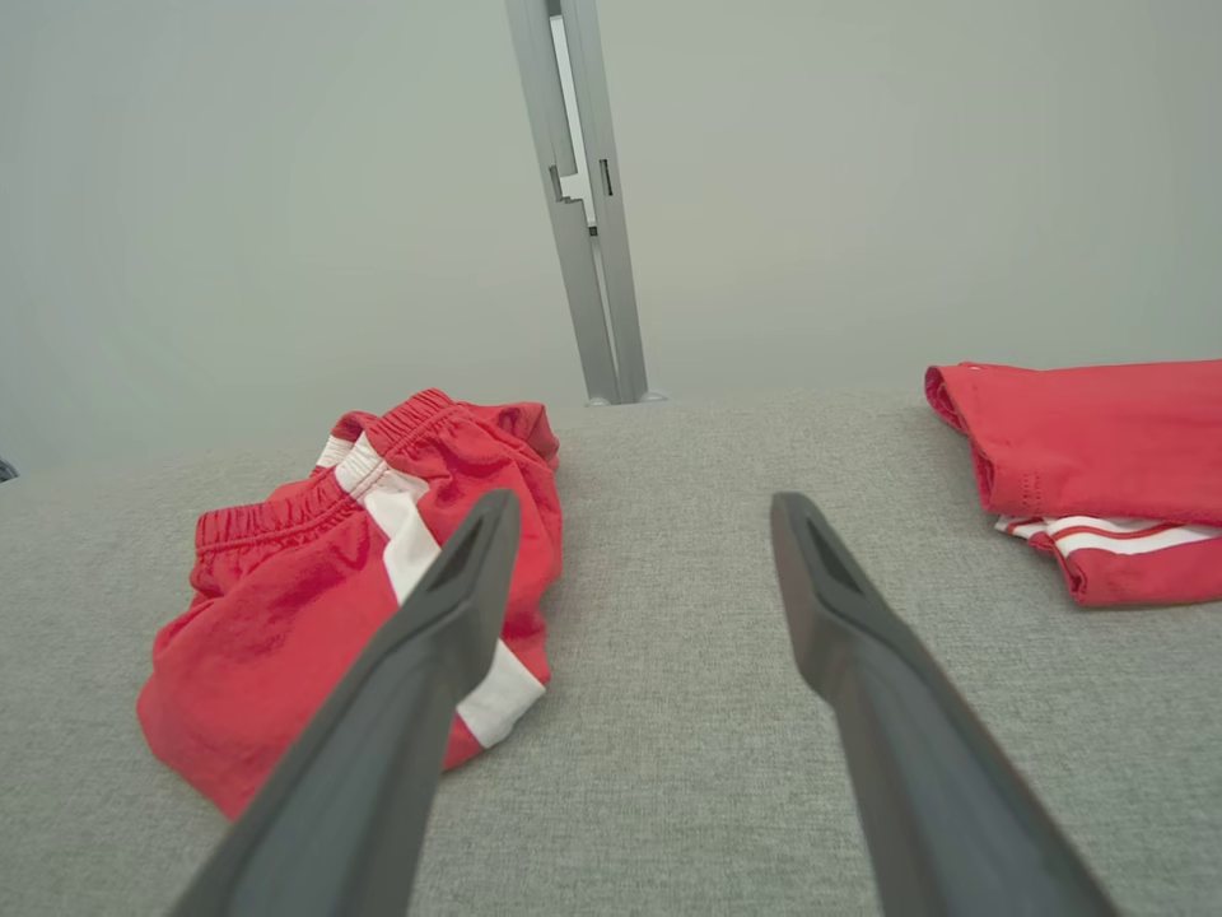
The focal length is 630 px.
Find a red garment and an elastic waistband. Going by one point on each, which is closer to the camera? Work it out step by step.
Red garment: at (312, 558), depth ≈ 23.3 cm
Elastic waistband: at (318, 504), depth ≈ 26.1 cm
Depths: 23.3 < 26.1
Closer: red garment
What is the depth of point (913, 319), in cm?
67.4
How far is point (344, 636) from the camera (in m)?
0.217
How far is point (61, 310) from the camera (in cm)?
79.7
